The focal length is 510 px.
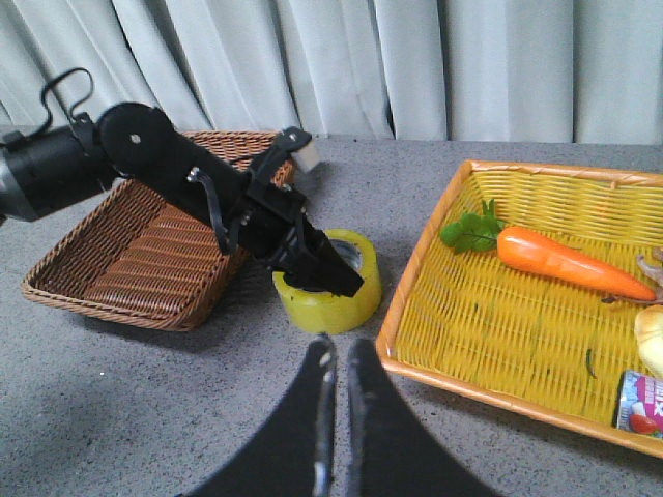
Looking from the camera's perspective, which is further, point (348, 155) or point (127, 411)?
point (348, 155)

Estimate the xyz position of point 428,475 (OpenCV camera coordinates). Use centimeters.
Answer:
(1.2, 3.0, 6.5)

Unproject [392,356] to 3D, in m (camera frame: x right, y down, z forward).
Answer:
(0.046, 0.097, 0.413)

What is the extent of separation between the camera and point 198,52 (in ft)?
2.586

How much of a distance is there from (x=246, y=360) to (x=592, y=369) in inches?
12.46

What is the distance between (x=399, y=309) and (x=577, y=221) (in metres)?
0.233

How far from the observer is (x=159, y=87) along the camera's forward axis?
863mm

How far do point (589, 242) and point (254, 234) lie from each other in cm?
34.5

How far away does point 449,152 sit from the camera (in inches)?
27.85

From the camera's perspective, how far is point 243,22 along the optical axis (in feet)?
2.379

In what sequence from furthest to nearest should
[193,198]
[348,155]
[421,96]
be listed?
[348,155] → [421,96] → [193,198]

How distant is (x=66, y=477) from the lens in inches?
18.13

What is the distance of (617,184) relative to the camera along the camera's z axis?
50.3 centimetres

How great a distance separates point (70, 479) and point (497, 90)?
2.105 ft

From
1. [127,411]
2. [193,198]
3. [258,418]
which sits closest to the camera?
[193,198]

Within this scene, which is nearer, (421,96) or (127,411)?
(127,411)

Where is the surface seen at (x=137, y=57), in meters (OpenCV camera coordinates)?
(-0.322, -0.293, 0.831)

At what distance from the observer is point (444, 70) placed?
0.681m

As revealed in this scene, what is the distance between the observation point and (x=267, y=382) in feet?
1.608

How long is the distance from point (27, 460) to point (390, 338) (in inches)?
14.37

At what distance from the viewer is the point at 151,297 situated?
597mm

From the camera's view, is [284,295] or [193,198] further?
[284,295]

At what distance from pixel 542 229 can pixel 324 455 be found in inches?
21.00
